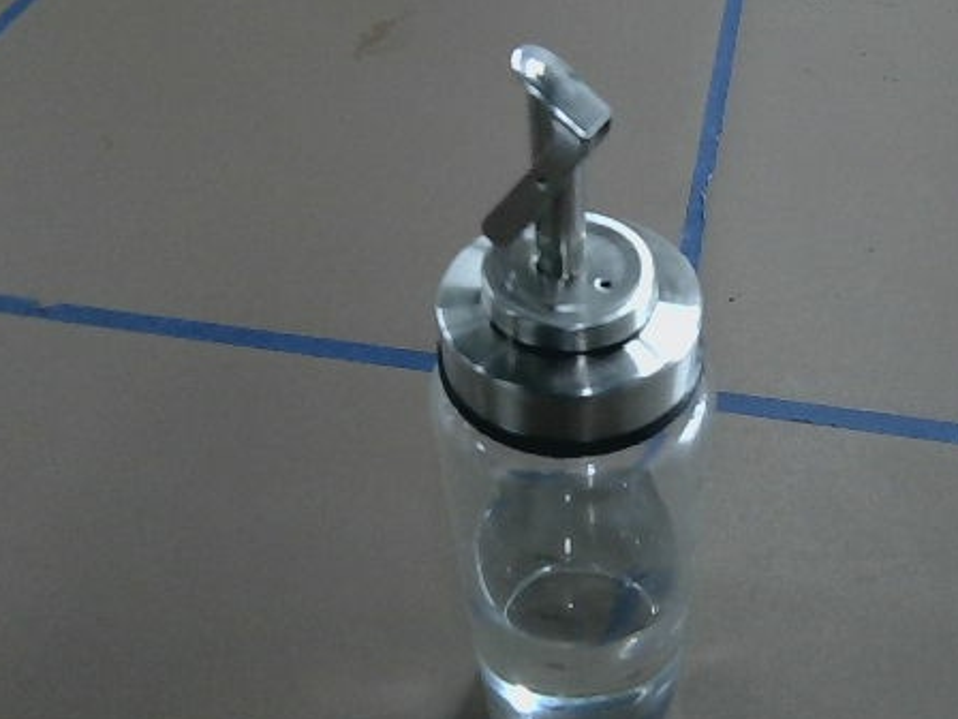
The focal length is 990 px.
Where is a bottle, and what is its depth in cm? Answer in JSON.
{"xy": [569, 401], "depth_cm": 18.2}
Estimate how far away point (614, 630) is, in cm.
24.1
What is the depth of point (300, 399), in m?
0.383
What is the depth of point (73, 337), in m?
0.400
